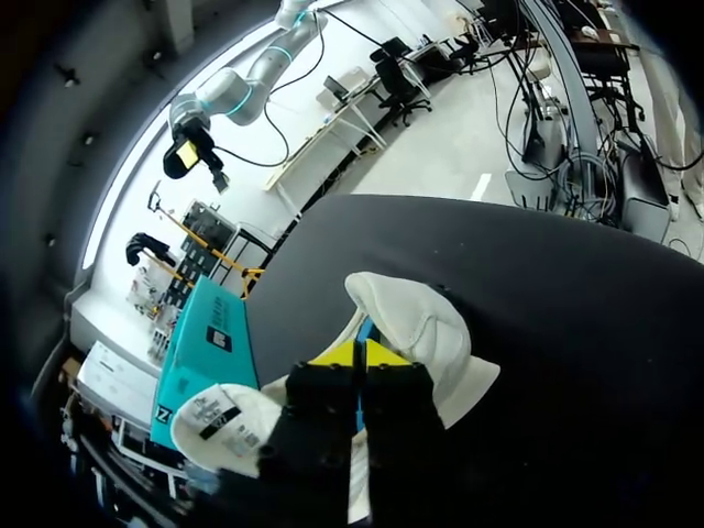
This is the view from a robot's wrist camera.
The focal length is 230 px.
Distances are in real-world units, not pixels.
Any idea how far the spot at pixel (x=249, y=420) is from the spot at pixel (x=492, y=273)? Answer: I'd say 9.0 in.
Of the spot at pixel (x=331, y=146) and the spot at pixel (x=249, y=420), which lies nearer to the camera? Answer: The spot at pixel (x=249, y=420), I think.
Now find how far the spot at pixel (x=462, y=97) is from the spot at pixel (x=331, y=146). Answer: Approximately 76.6 in.
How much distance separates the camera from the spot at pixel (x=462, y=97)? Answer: About 85.9 in.
